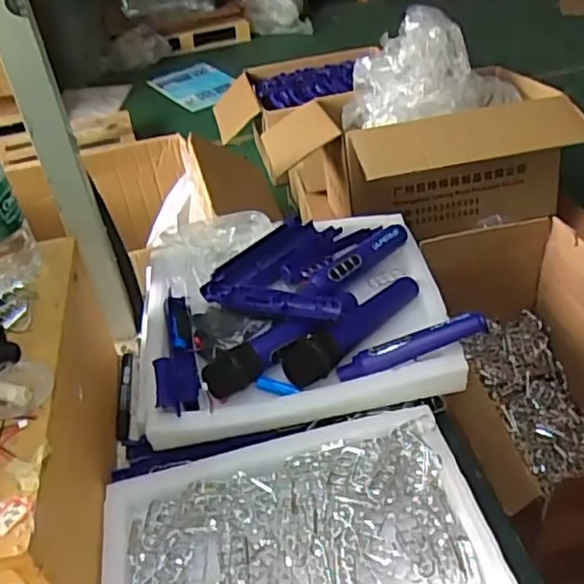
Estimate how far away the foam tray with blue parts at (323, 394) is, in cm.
81.1
